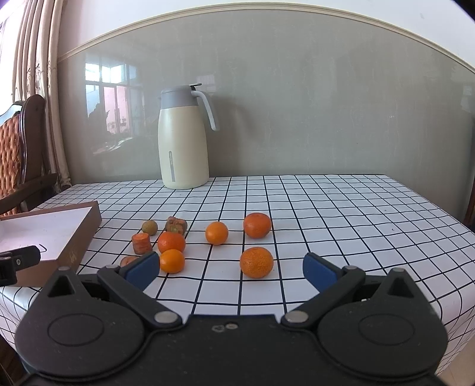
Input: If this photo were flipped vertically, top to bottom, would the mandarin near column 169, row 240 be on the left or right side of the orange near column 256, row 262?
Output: Left.
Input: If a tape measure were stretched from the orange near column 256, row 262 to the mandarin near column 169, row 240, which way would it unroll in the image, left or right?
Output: Left.
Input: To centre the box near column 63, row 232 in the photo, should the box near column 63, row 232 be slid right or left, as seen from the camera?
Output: Right.
